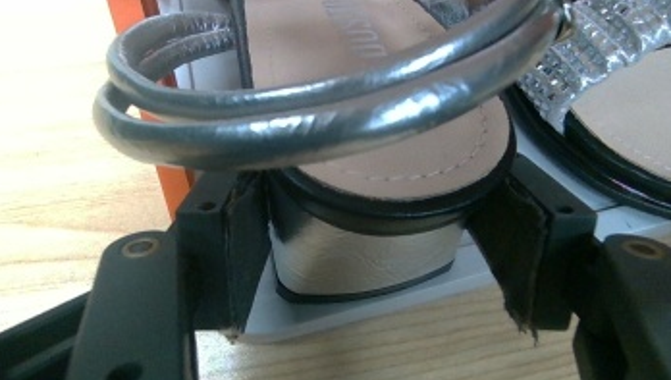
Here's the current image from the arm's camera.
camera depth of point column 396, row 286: 10 cm
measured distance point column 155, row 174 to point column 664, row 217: 16 cm
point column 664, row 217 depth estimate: 13 cm
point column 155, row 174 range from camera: 14 cm
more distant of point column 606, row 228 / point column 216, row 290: Point column 606, row 228
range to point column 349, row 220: 7 cm
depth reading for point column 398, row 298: 12 cm
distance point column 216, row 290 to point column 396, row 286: 4 cm
